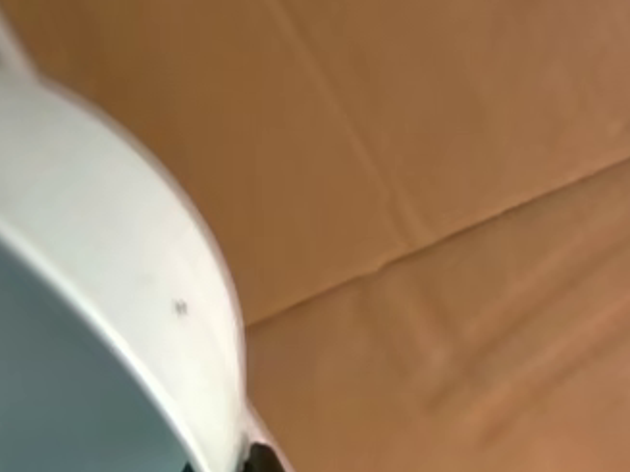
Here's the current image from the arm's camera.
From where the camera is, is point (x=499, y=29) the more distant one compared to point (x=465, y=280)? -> no
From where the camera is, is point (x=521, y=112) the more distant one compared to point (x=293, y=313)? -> no
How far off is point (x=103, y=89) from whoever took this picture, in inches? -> 12.0 inches
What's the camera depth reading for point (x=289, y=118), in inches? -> 11.5 inches
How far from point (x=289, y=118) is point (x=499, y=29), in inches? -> 3.6 inches
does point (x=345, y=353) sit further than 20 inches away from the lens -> no
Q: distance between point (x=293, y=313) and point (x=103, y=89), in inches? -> 5.9 inches
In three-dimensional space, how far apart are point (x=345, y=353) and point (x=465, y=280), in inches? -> 2.8 inches
